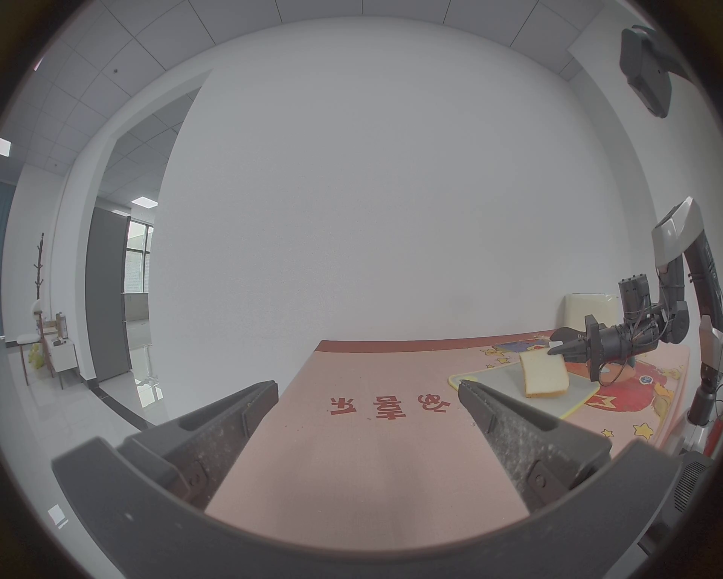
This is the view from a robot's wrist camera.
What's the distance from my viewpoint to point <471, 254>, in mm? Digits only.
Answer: 616
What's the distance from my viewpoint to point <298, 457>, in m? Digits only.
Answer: 0.154
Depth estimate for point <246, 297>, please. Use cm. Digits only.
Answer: 60.3
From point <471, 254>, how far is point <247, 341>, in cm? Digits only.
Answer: 82.8
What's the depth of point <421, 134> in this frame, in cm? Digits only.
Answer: 57.1
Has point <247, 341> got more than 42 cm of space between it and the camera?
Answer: yes
